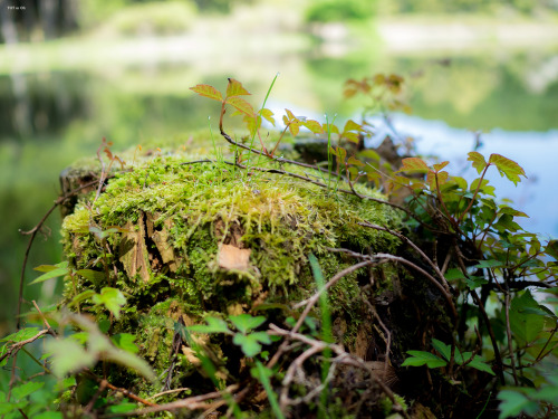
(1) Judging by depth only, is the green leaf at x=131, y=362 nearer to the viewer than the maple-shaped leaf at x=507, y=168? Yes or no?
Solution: Yes
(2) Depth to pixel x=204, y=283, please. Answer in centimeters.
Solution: 49.2 cm
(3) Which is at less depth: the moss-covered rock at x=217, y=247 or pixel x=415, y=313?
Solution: The moss-covered rock at x=217, y=247
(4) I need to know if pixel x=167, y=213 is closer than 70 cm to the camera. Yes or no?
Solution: Yes
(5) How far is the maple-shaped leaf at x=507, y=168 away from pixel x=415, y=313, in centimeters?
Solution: 21.2 cm
